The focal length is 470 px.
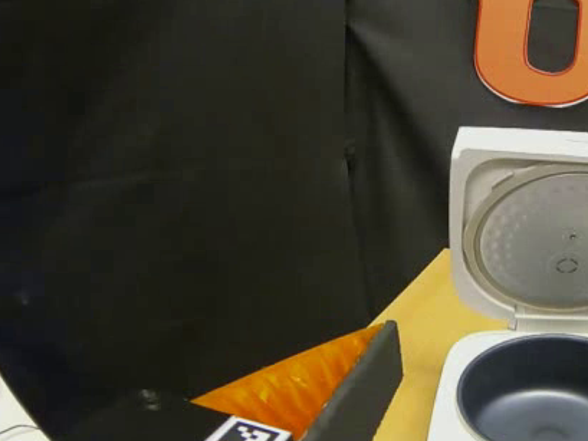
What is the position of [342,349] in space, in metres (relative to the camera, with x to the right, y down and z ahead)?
(0.012, 0.047, 0.145)

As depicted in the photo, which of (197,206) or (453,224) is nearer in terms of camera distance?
(453,224)

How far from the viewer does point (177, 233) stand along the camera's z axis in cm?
82.7

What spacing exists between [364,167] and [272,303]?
401mm

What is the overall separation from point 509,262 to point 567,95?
528 mm

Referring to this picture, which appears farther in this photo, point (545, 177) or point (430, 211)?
point (430, 211)

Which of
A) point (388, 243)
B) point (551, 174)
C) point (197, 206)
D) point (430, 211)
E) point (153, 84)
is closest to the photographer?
point (551, 174)

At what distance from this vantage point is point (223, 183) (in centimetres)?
85.2

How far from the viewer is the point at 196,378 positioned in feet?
3.059

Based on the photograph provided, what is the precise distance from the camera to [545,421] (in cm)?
39.9

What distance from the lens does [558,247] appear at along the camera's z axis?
36.9cm

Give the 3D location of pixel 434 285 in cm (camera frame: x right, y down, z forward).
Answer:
(23.5, 13.0, 76.9)

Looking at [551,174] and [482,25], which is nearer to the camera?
[551,174]

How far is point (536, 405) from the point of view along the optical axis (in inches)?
16.47

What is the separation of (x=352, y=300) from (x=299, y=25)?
28.96 inches

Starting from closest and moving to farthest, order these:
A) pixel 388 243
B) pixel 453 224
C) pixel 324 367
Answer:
pixel 324 367
pixel 453 224
pixel 388 243

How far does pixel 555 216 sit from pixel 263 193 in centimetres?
63.2

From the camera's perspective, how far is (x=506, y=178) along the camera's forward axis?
340 mm

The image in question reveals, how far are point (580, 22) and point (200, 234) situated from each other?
84.0 cm

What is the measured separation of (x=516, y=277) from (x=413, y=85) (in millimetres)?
594

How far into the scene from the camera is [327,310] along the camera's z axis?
1108 mm

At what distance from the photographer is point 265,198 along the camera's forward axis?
3.010ft

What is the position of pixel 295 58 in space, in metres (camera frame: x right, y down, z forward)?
(-0.014, -0.342, 0.843)
